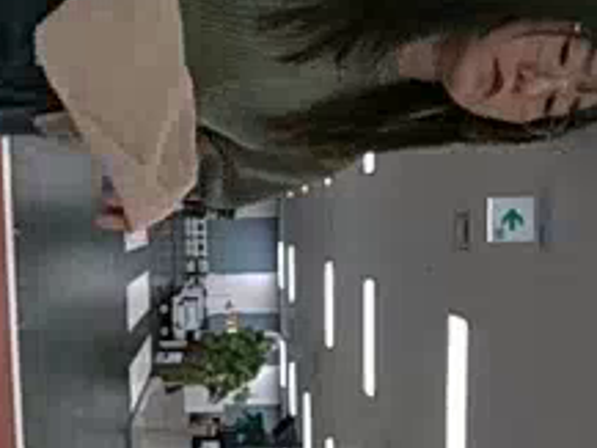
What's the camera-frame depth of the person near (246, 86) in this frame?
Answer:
~3.3 feet
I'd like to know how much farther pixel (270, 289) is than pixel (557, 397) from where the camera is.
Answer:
~23.2 feet
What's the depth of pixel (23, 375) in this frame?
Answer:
~10.1 feet
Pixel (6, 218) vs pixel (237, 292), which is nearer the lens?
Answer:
Pixel (6, 218)
